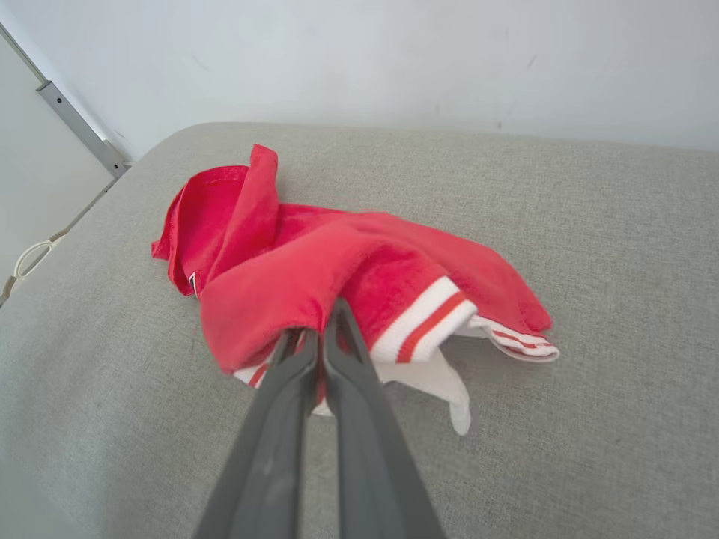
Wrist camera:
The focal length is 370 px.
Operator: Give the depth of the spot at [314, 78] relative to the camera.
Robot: 602 millimetres
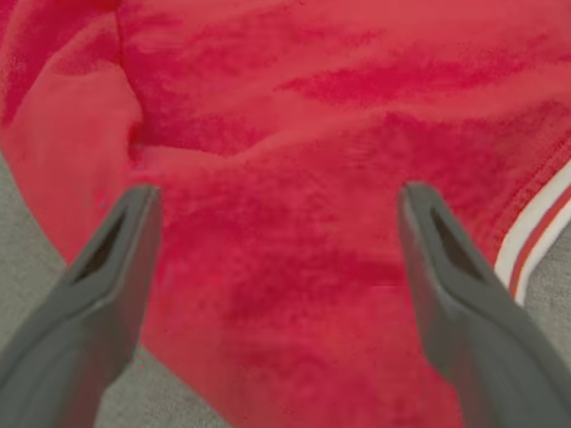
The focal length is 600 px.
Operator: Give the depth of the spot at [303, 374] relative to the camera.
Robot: 160 millimetres
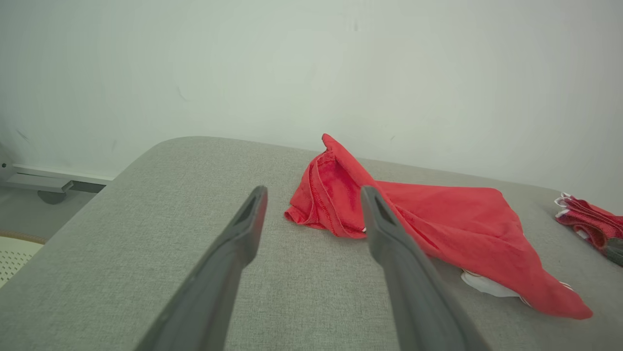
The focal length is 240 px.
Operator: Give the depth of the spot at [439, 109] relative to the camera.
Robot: 644 millimetres
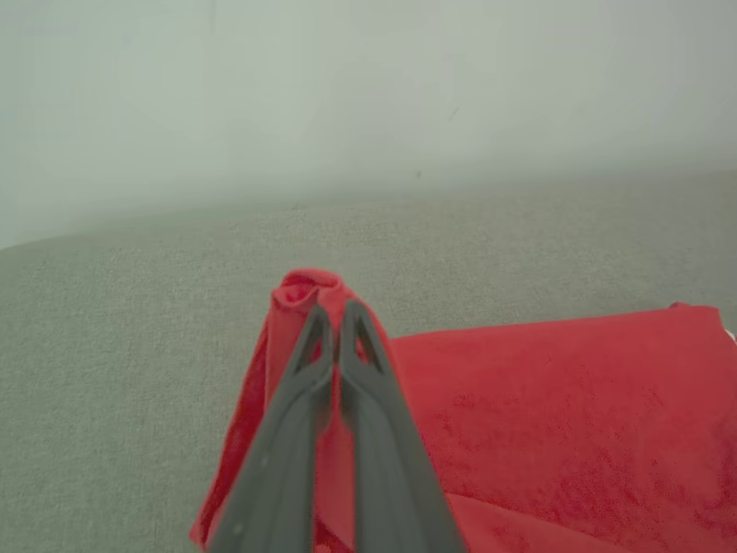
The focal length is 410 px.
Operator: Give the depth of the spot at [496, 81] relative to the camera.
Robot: 475 millimetres
